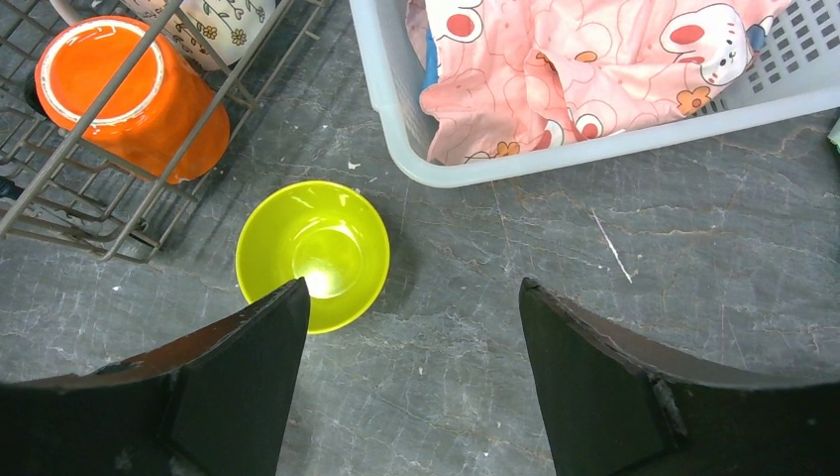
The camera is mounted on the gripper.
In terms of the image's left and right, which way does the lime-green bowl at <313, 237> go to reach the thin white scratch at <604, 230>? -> right
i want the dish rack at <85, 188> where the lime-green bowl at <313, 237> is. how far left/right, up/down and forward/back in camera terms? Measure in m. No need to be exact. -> right 0.19 m, then down 0.04 m, then back 0.00 m
